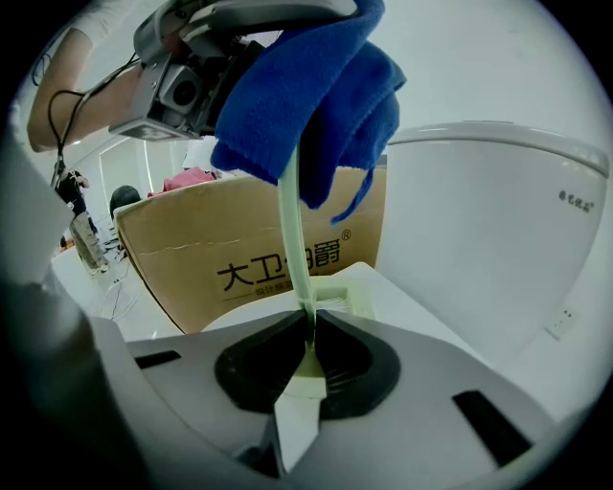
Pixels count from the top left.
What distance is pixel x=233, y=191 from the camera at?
272 millimetres
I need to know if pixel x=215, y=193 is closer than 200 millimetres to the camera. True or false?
False
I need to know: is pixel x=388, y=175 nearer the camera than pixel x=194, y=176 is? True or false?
True
